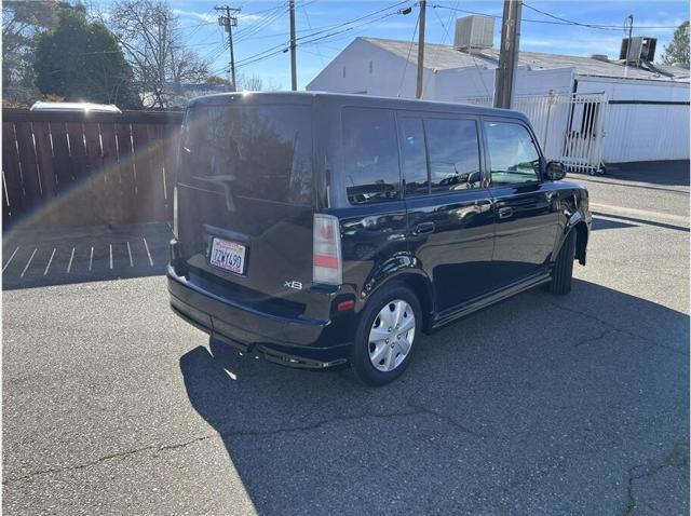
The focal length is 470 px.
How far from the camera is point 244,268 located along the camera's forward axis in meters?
2.99

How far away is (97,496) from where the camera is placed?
2.25 meters

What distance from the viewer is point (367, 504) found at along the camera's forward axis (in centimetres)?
225

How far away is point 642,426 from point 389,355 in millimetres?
1615

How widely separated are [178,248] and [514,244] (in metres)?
2.84

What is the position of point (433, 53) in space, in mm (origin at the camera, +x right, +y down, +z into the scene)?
(5030, -11696, 26828)

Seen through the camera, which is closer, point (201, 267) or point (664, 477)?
point (664, 477)

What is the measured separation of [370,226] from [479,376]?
1456mm

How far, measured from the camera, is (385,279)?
299 cm

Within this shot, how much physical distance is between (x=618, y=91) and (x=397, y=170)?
18.1 meters

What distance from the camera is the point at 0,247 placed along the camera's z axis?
6262 millimetres

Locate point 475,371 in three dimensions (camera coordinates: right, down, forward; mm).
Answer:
(966, 846, 3486)

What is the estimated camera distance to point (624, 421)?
295 centimetres

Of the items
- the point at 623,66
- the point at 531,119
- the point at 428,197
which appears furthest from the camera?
the point at 623,66

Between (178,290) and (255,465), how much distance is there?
4.71 ft

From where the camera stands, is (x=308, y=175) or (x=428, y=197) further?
(x=428, y=197)

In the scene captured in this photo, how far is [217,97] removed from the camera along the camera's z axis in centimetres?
320

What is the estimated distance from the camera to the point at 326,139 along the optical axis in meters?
2.68

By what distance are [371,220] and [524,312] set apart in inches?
99.1

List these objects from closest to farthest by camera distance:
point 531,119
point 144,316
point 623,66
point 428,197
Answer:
point 428,197, point 144,316, point 531,119, point 623,66

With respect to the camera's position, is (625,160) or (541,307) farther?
(625,160)

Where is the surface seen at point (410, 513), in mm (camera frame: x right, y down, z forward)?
(307, 1200, 2205)

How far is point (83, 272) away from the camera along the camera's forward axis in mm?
5504
